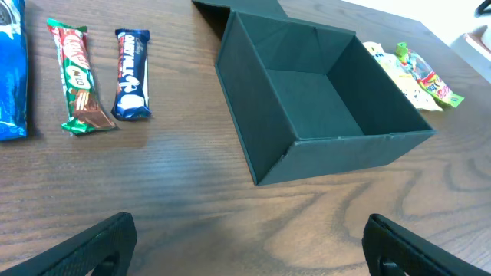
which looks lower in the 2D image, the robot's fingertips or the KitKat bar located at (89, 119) the robot's fingertips
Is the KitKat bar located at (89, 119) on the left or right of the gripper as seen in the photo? left
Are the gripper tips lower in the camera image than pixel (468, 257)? no
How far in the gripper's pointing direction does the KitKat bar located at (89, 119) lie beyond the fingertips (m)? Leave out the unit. 0.121
